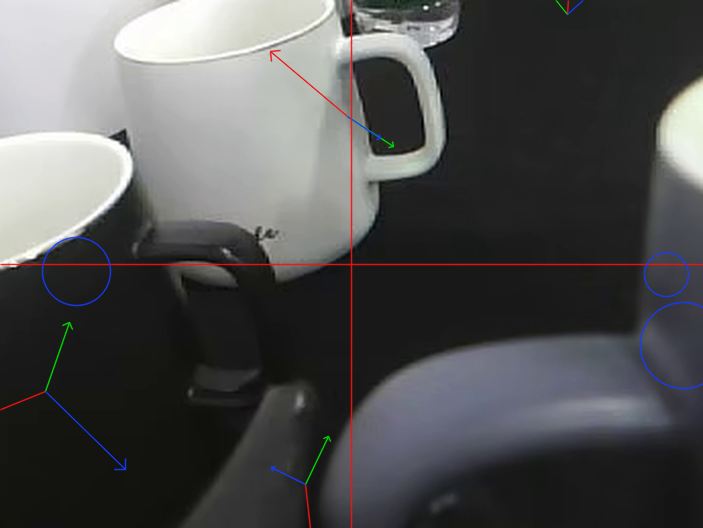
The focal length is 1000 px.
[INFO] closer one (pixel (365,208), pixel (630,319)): Pixel (630,319)
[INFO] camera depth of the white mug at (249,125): 324 millimetres
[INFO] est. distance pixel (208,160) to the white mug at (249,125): 19 millimetres
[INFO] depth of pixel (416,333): 306 millimetres
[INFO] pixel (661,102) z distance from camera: 418 millimetres
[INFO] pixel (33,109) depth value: 455 millimetres
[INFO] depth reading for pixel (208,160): 330 millimetres
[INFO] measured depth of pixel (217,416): 266 millimetres
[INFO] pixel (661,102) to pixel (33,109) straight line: 277 millimetres
